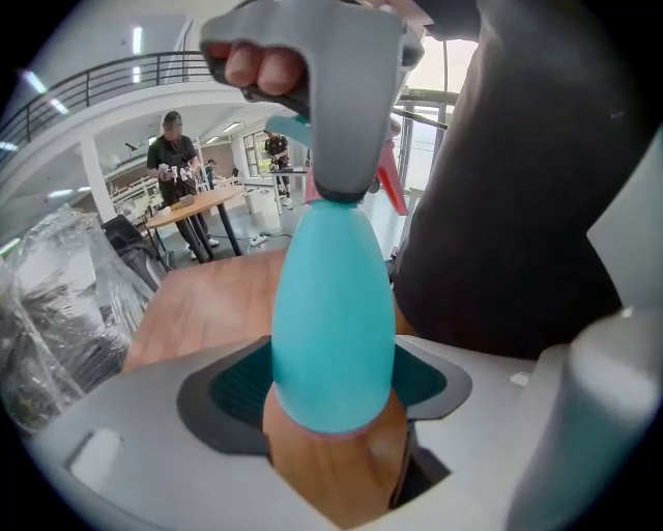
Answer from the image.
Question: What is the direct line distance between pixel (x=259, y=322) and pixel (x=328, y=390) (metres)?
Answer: Estimated: 0.224 m.

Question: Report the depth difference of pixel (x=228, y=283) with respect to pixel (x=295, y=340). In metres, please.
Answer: Around 0.249 m deeper.

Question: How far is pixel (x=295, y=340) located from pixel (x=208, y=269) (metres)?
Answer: I get 0.432 m.

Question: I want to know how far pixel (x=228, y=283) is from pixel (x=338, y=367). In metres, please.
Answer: Approximately 0.354 m.

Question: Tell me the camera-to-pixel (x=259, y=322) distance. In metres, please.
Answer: I'd estimate 0.255 m.

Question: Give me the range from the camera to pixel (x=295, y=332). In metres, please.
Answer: About 0.080 m from the camera.

